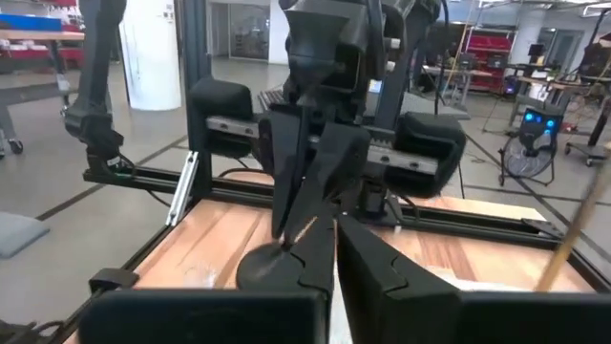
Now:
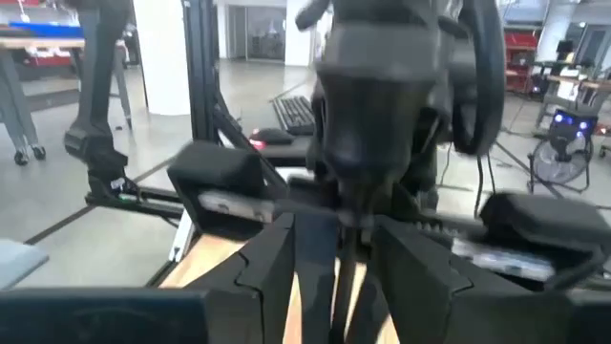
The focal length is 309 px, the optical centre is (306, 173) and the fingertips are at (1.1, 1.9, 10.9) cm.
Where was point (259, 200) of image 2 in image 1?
[249, 122]
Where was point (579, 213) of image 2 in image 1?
[449, 120]
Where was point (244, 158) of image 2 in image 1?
[241, 88]
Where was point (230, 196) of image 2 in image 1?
[229, 119]
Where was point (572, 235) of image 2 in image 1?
[441, 133]
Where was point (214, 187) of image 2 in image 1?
[218, 114]
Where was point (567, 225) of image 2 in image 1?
[439, 125]
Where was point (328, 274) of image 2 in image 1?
[293, 155]
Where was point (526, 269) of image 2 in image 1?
[422, 165]
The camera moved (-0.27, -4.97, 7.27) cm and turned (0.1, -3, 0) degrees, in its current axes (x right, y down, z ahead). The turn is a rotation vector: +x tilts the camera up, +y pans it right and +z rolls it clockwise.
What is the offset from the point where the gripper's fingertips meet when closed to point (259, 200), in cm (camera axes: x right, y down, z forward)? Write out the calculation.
Match in image 1: (249, 122)
Lens distortion: small
Without the rotation = (249, 122) rotated by (-0.1, 3, 0) degrees = (266, 123)
Parallax in y = 123 - 200 = -77 px
Pixels from centre = 123 - 173 = -50 px
Depth = (focal length · move down - pixels from centre · move ahead) / parallax = (309 · (-4.97) - (-50) · 7.27) / (-77) = (-1535.73 - (-363.5)) / (-77) = -1172.23 / (-77) = 15.2 cm
Right of the camera = (x - centre x) · depth / focal length = (259 - 306) · 15.2 / 309 = -2.3 cm
Down from the camera = (y - centre y) · depth / focal length = (200 - 173) · 15.2 / 309 = 1.3 cm
From the fingertips = (right, down, depth) - fingertips = (-2.3, 1.3, 15.2) - (1.1, 1.9, 10.9) = (-3.4, -0.6, 4.3) cm
If I closed now, would that point be between the fingertips? no
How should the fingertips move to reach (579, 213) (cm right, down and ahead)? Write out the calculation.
Match in image 1: (449, 120)
Lens distortion: small
Without the rotation = (449, 120) rotated by (-0.1, 3, 0) degrees = (469, 119)
Parallax in x = 469 - 579 = -110 px
Pixels from centre = 469 - 306 = 163 px
Depth = (focal length · move right - pixels from centre · move ahead) / parallax = (309 · (-0.27) - 163 · 7.27) / (-110) = (-83.43 - 1185.01) / (-110) = -1268.44 / (-110) = 11.5 cm
Right of the camera = (x - centre x) · depth / focal length = (579 - 306) · 11.5 / 309 = 10.2 cm
Down from the camera = (y - centre y) · depth / focal length = (213 - 173) · 11.5 / 309 = 1.5 cm
From the fingertips = (right, down, depth) - fingertips = (10.2, 1.5, 11.5) - (1.1, 1.9, 10.9) = (9.1, -0.4, 0.6) cm
If I closed now, would that point be between the fingertips? no
